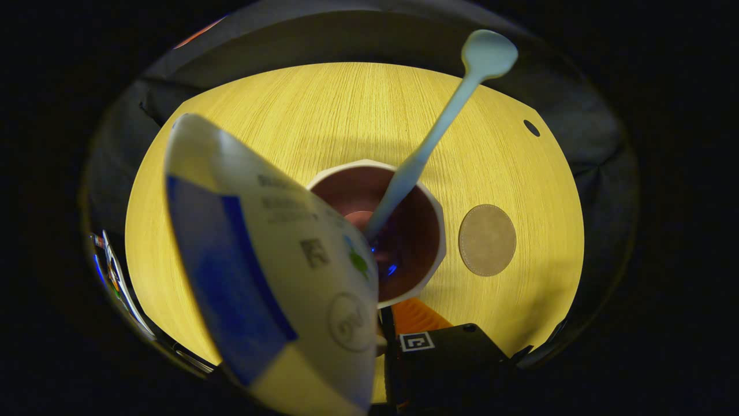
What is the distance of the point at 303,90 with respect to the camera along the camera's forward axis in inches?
12.98
